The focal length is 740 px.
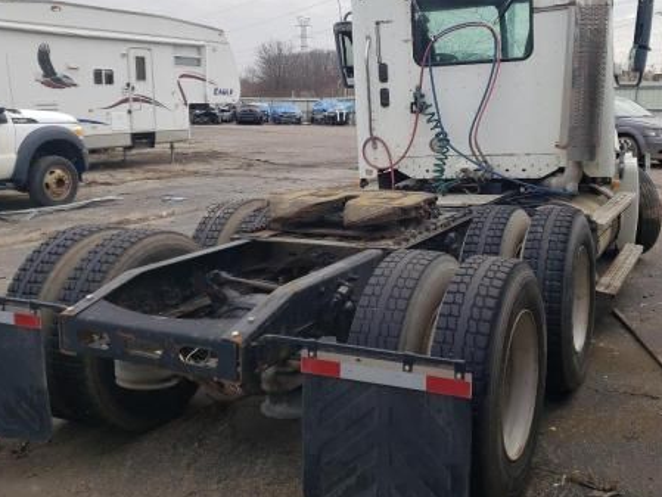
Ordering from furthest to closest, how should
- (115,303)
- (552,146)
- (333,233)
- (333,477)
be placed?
(552,146)
(333,233)
(115,303)
(333,477)

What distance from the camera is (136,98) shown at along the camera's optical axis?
16.7m

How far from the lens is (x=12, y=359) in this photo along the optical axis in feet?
10.7

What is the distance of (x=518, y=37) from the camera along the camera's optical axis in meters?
5.43

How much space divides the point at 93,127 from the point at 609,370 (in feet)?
45.1

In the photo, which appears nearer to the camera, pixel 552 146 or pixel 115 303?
pixel 115 303

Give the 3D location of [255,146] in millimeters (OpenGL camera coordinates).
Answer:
(-2484, 3386, -24633)

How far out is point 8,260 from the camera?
8.05m

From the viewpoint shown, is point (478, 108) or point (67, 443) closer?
point (67, 443)

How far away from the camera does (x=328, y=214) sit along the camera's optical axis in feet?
14.0

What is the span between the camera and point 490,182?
5.78 m

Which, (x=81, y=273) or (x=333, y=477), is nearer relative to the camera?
(x=333, y=477)

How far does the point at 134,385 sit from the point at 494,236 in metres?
2.05

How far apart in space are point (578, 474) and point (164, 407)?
80.7 inches

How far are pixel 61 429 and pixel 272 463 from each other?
117cm

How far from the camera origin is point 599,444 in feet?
11.6

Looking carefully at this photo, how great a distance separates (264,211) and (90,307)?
1.74 meters

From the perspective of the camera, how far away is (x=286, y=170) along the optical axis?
17.3 meters

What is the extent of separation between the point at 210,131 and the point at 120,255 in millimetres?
31024

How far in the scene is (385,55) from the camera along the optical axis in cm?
582

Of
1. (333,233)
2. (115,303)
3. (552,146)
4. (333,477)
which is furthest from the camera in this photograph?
(552,146)

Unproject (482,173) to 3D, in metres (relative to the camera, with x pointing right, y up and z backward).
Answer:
(1.19, 0.59, -5.70)

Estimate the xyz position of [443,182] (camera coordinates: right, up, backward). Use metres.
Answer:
(0.90, 0.53, -5.88)
